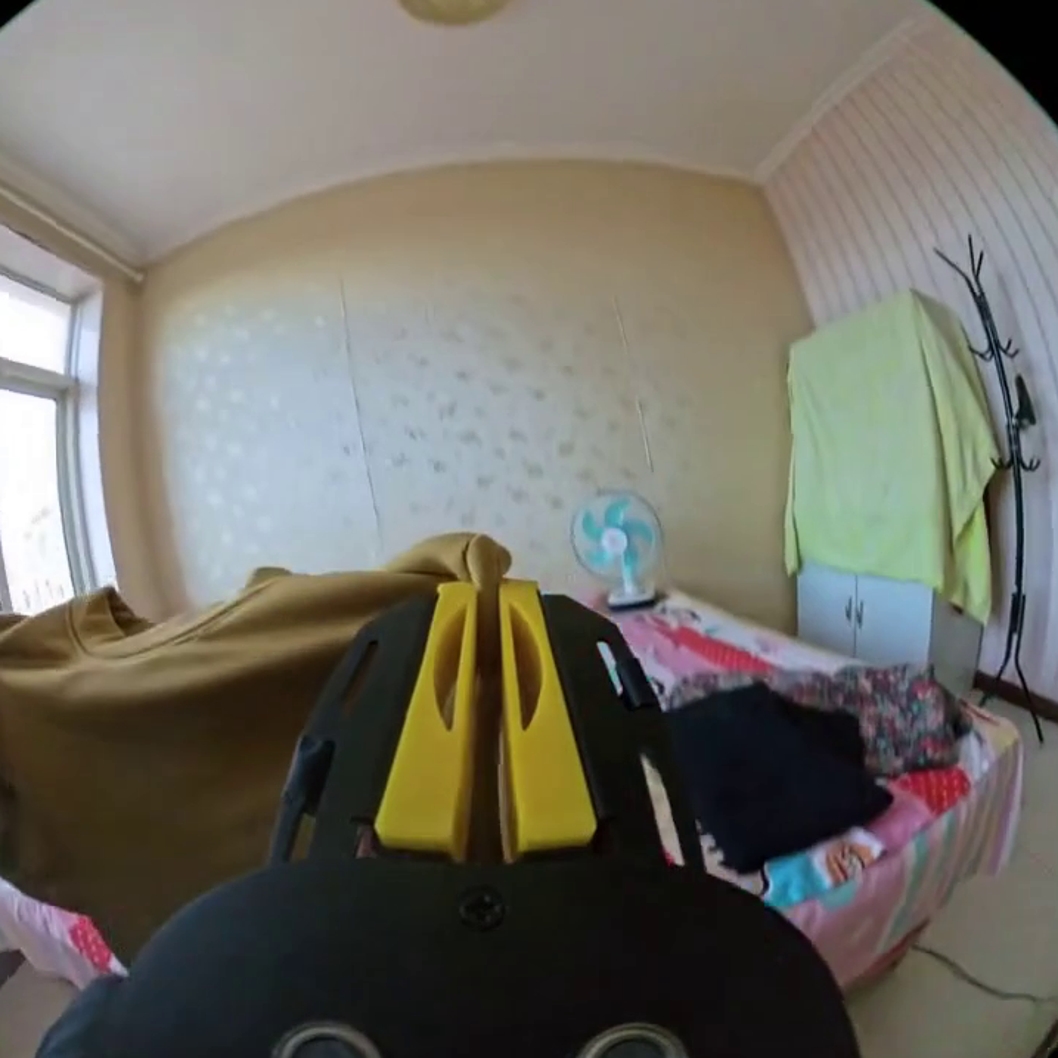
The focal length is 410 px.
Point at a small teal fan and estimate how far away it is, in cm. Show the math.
Location: (616, 533)
Edge pixels: (574, 550), (660, 550)
Size in pixels = 660 - 574 = 86 px
True size: about 30.9 cm
Depth = focal length * true size / size in pixels = 410 * 30.9 / 86 = 147.3 cm
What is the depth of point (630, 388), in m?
1.499
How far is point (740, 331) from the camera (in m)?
1.430
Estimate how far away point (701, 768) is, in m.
0.522
